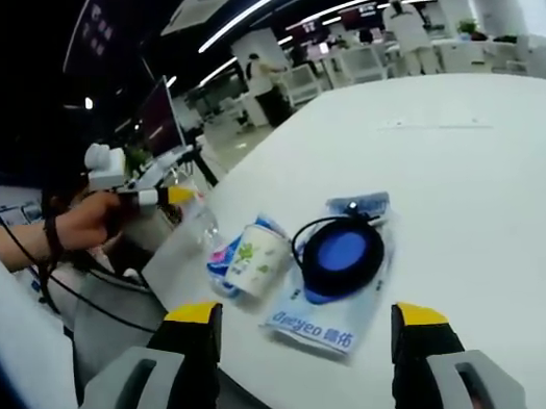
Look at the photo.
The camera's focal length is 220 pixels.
> Is it point (289,86) or the bottle at pixel (198,225) that's closer to the camera?
The bottle at pixel (198,225).
> Point (164,88) or the blue-and-white packet at pixel (317,326): which one is nearer the camera?
The blue-and-white packet at pixel (317,326).
> Roughly how far is the blue-and-white packet at pixel (317,326) from the cup at pixel (256,257) in the actual scene?
11.0 cm.
> So how far away from us is the cup at pixel (256,257) in this picture?
26.7 cm.
> the depth at point (430,164)?
30.1 cm.
> Is point (478,271) nearer the camera than point (388,175) is? Write 1 for yes and 0 for no.
1
> Depth order question: does point (367,123) come after point (394,49) going away from the camera? Write 1 for yes and 0 for no.
0
> how far is it the bottle at pixel (198,225) to point (164,88)
44.0 cm.
